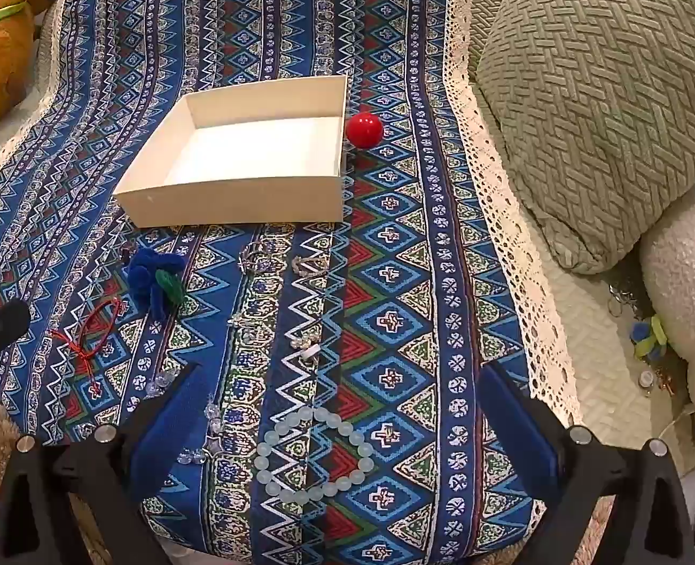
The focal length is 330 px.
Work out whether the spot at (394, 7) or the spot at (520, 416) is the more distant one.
spot at (394, 7)

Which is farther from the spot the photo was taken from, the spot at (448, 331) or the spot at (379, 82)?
spot at (379, 82)

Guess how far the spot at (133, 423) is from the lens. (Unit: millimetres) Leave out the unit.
67

